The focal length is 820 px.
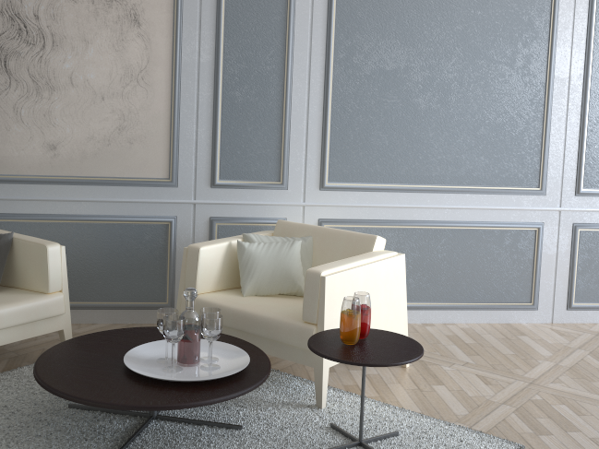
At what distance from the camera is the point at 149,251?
14.3 feet

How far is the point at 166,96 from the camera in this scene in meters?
4.22

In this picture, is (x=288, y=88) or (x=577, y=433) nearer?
(x=577, y=433)

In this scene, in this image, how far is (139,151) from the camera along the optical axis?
4.25m

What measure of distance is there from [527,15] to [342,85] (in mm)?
1099

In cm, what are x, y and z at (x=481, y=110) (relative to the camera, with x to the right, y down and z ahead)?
(100, -63, 449)

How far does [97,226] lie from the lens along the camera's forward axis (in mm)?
4277

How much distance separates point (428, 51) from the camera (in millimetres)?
4393

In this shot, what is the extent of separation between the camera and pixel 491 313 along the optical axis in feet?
15.5

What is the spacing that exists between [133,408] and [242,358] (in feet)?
1.83

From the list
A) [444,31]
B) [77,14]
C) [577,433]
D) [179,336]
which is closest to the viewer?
[179,336]

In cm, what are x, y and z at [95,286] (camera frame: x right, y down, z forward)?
(-108, 32, 433)

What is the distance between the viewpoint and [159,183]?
168 inches

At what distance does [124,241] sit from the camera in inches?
170

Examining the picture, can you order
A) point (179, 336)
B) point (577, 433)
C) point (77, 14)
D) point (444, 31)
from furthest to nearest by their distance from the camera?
point (444, 31), point (77, 14), point (577, 433), point (179, 336)

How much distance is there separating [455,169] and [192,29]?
1.62 m

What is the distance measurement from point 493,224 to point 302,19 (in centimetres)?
156

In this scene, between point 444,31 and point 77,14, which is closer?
point 77,14

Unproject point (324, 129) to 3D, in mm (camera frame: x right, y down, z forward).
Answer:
(134, -511, 4370)

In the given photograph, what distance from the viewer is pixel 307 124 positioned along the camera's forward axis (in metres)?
4.36

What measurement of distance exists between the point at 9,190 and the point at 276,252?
145 cm

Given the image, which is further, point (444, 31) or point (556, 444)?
point (444, 31)

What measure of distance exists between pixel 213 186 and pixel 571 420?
2.07m
